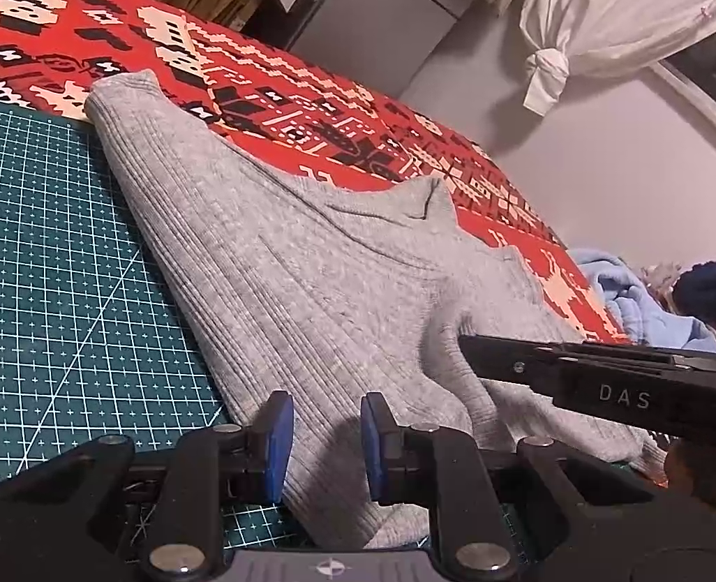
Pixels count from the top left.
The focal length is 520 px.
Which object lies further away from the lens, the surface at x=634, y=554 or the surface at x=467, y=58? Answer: surface at x=467, y=58
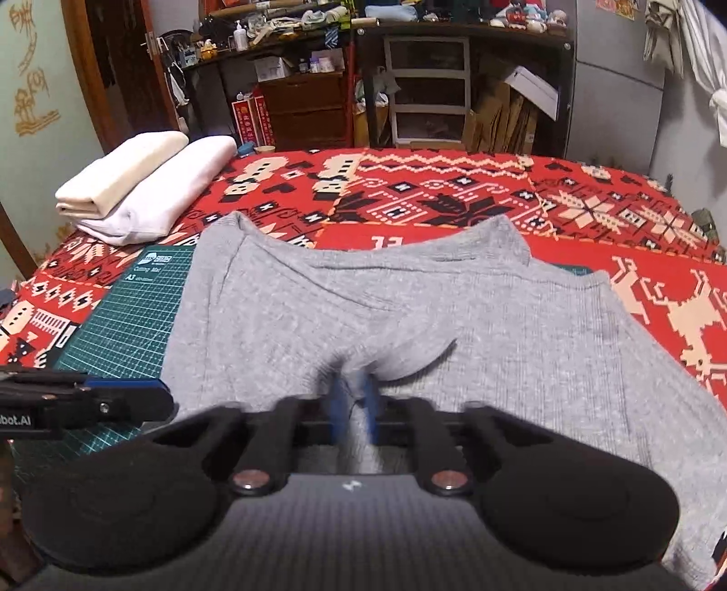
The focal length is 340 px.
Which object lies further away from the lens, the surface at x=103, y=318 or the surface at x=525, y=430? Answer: surface at x=103, y=318
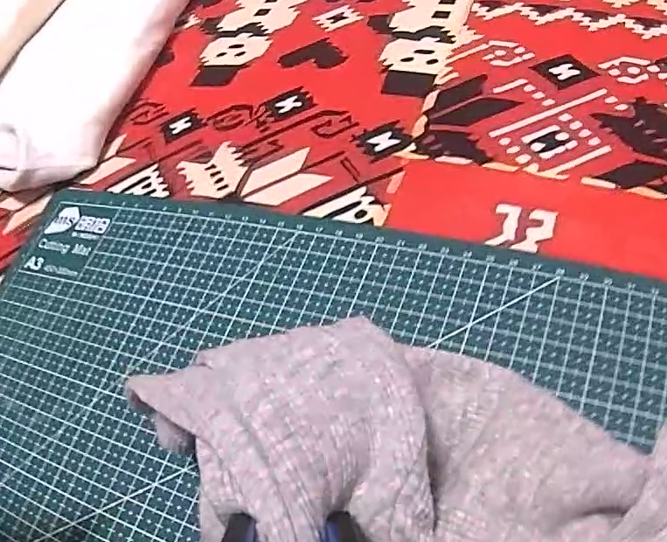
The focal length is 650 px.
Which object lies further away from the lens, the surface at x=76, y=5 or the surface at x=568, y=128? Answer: surface at x=76, y=5
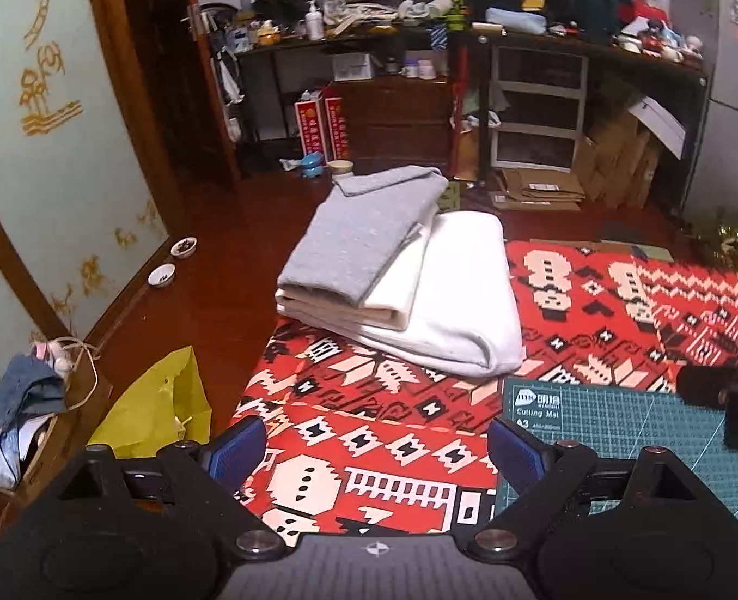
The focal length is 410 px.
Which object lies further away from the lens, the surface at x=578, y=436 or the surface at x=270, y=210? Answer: surface at x=270, y=210
